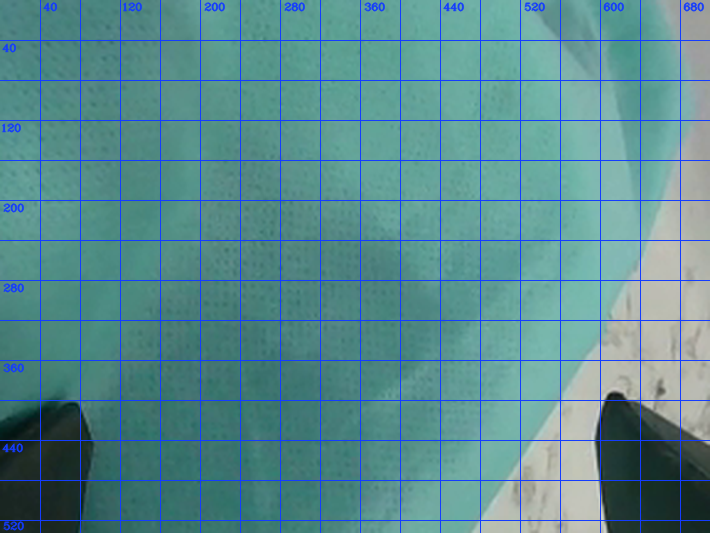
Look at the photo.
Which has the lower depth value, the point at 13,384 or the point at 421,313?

The point at 13,384.

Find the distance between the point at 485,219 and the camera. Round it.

0.17m.

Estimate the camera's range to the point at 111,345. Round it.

0.14m.

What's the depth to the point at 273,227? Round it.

0.15m.

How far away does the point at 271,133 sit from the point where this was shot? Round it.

0.15m.

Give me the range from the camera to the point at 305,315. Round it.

0.16m.

